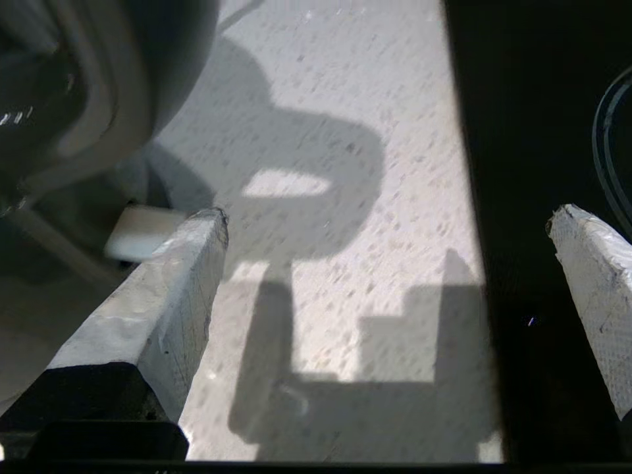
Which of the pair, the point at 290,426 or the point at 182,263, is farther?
the point at 290,426

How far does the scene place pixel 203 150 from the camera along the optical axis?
0.217 m

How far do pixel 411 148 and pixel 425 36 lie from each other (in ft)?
0.285

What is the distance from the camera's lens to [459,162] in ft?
0.670

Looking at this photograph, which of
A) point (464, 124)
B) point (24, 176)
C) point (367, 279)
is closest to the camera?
point (24, 176)

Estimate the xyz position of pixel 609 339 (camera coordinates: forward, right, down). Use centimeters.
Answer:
(8.9, 6.6, 2.3)

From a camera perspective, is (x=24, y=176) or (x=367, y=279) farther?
(x=367, y=279)

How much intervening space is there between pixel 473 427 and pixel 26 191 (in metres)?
0.153

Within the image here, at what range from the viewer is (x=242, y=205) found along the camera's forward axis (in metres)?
0.200

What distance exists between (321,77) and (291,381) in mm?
162

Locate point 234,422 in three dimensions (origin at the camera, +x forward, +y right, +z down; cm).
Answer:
(15.5, -2.9, 6.7)

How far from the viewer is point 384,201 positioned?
7.72 inches

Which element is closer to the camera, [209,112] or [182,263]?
[182,263]

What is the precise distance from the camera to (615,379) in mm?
86

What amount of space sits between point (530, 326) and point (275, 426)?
0.344 ft

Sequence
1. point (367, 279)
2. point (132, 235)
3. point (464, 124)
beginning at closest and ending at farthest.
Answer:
point (132, 235) → point (367, 279) → point (464, 124)

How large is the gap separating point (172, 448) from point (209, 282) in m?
0.049

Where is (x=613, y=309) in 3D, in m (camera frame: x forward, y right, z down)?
(0.088, 0.066, 0.016)

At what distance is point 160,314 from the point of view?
0.285 feet

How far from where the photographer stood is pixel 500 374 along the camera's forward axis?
0.155m

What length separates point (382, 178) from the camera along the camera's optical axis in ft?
0.664

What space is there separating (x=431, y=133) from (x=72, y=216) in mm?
162

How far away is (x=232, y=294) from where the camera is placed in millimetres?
179
